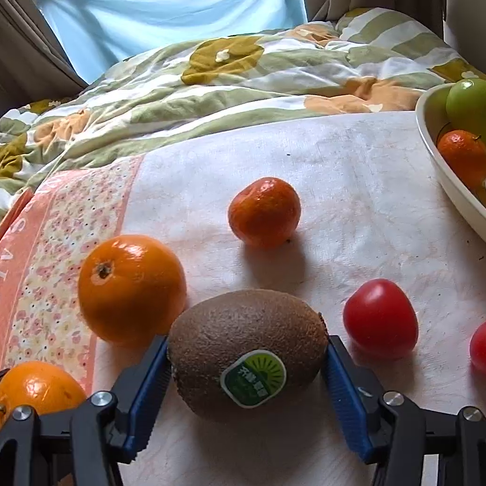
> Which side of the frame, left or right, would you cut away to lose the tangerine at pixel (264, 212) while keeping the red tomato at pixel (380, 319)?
Left
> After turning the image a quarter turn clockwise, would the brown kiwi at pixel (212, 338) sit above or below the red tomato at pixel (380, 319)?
Above
